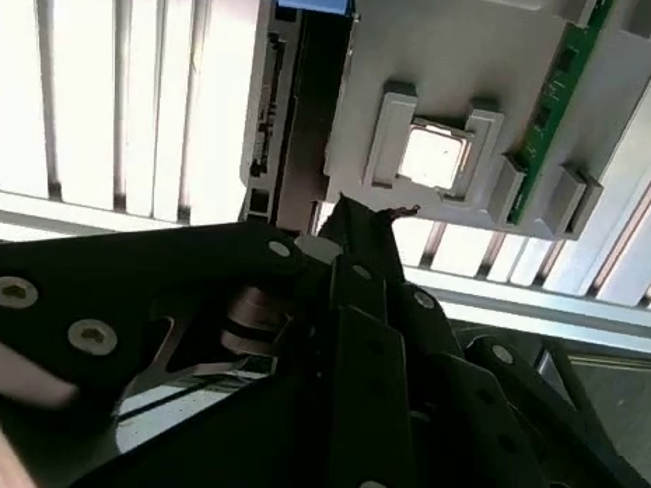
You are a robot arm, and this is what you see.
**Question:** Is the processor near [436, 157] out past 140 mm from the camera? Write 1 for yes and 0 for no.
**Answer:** 1

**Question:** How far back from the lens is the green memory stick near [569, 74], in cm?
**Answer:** 28 cm

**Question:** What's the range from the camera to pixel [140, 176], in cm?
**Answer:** 33 cm

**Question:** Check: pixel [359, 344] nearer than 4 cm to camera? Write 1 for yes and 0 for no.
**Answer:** 0

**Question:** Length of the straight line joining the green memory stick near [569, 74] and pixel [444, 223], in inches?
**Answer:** 4 in

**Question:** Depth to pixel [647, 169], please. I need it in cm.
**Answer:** 33 cm

